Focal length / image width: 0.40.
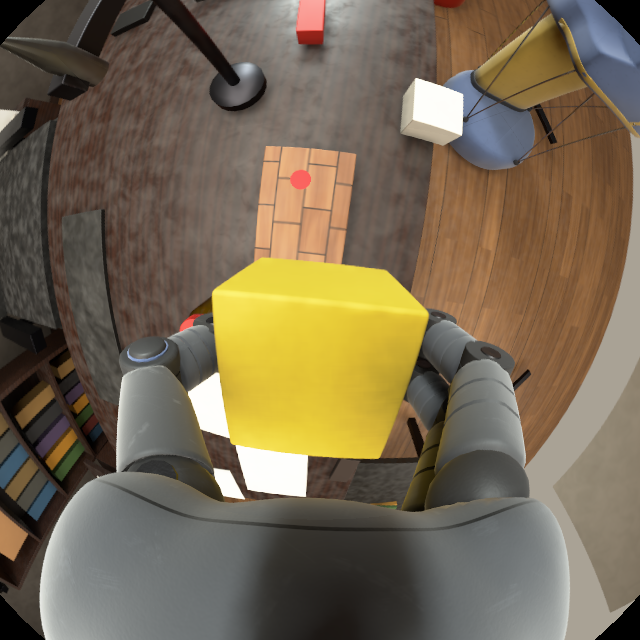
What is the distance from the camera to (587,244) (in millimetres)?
1048

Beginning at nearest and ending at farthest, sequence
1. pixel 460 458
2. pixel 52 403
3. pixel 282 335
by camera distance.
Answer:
pixel 460 458 < pixel 282 335 < pixel 52 403

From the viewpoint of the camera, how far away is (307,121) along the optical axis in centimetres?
36.6

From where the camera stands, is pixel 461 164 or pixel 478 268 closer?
pixel 461 164

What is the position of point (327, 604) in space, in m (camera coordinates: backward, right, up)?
(-0.013, 0.001, -0.027)

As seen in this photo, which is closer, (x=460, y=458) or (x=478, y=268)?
(x=460, y=458)

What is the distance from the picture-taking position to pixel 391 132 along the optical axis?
36.8 cm

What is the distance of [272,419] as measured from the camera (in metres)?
0.102

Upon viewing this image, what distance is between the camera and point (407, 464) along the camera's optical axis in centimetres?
115.0

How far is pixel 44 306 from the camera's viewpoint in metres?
0.556

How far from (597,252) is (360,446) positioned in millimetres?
2391

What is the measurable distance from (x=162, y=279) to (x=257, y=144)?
1.145 ft

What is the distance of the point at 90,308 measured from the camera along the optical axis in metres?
0.504

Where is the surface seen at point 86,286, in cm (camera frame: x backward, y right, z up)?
(-47.9, -63.3, 9.1)

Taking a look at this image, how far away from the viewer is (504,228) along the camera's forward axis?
3.575ft

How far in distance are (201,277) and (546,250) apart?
182.0cm

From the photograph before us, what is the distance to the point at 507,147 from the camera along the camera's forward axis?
756 mm

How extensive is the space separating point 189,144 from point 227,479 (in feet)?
3.339

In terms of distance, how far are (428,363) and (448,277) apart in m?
1.271

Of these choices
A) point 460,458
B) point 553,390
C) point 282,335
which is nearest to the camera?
point 460,458

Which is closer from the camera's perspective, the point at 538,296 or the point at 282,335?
the point at 282,335

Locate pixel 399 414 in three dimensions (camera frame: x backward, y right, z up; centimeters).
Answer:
(-158.1, 53.7, -63.9)

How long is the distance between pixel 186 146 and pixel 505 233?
4.914 ft
